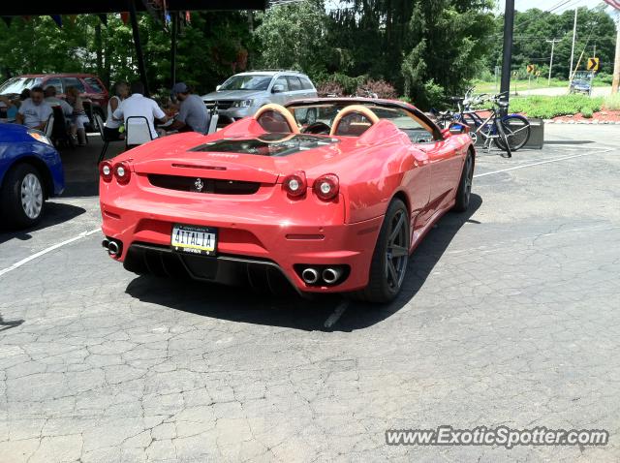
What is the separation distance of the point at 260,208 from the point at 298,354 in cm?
89

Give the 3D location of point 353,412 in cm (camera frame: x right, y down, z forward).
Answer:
(21, 86, 306)

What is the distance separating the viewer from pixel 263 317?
4238 millimetres

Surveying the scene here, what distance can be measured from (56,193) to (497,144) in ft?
28.5

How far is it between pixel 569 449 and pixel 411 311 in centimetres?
169

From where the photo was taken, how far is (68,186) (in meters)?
9.39

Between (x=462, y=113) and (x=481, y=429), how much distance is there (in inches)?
424

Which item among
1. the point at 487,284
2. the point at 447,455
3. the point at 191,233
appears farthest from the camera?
the point at 487,284

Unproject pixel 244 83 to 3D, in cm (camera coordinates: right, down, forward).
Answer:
(-187, -423, 1838)

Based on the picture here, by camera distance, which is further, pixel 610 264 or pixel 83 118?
pixel 83 118

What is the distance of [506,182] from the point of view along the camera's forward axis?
9500 mm

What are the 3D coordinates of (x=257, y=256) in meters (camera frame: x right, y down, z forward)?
(-0.32, 0.15, 3.84)

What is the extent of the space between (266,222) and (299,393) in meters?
1.04

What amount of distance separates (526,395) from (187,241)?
2.12m

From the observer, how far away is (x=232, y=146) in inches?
181

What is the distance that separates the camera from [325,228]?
3738mm

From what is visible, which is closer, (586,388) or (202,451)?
(202,451)

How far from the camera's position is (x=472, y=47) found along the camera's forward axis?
116 feet

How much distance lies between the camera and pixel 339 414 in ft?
9.99

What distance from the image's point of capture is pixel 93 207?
25.7ft

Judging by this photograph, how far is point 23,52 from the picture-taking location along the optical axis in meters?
26.7

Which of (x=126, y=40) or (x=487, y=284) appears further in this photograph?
(x=126, y=40)

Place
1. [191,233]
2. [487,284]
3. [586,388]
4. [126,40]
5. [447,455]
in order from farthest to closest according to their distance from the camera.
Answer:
[126,40], [487,284], [191,233], [586,388], [447,455]
